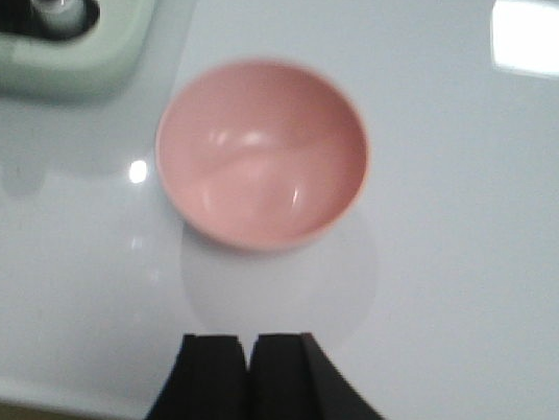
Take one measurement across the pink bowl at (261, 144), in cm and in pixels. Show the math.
Actual size ~ 12.9 cm
Edge pixels: (191, 83), (331, 224)
Apparent size = sqrt((331 - 191)**2 + (224 - 83)**2) = 199 px
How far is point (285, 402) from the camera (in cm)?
8.8
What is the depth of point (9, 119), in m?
0.395
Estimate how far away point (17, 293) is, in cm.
33.7
